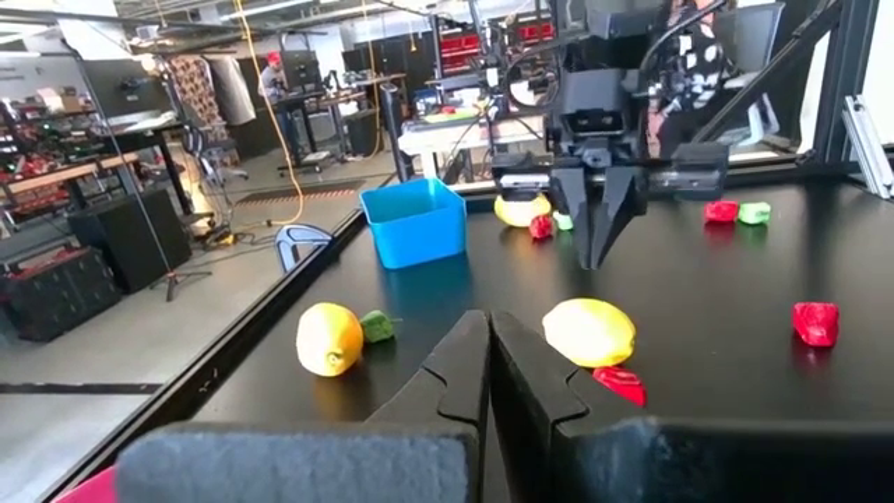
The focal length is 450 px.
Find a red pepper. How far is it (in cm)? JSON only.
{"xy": [815, 315], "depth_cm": 31.9}
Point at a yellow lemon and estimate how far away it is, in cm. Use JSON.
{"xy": [510, 214], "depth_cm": 61.4}
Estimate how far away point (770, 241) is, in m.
0.47
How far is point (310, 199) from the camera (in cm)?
404.0
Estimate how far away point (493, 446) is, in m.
0.28
